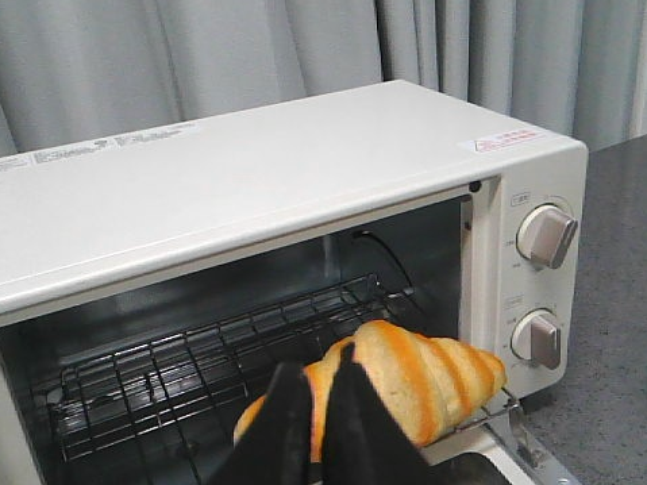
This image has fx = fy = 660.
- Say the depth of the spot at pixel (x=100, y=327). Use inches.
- Looks like 20.0 in.
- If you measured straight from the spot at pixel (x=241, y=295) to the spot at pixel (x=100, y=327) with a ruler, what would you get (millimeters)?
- That's roughly 110 mm.
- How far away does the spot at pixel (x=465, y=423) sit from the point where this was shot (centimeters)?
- Close to 41.2 cm.
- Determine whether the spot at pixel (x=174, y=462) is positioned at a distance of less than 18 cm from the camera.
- No.
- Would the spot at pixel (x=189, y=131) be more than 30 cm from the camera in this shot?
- Yes.
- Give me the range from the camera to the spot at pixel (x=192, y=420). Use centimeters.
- It's about 46.1 cm away.
